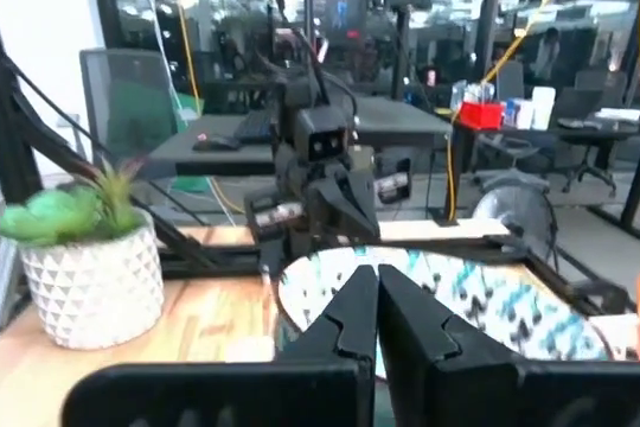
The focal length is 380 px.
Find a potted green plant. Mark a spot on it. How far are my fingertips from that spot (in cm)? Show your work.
Where the fingertips would meet: at (378, 278), depth ≈ 10.9 cm
Potted green plant: at (83, 235), depth ≈ 40.6 cm
Forward = object depth - fingertip depth = 40.6 - 10.9 = 29.7 cm
Right of the fingertips ≈ -28.7 cm
Down from the fingertips ≈ 0.5 cm
Total distance = sqrt(forward^2 + right^2 + down^2) = sqrt(29.7^2 + (-28.7)^2 + 0.5^2) = 41.3 cm
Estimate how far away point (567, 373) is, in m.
0.03
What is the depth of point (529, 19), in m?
3.50
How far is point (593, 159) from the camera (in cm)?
371.2
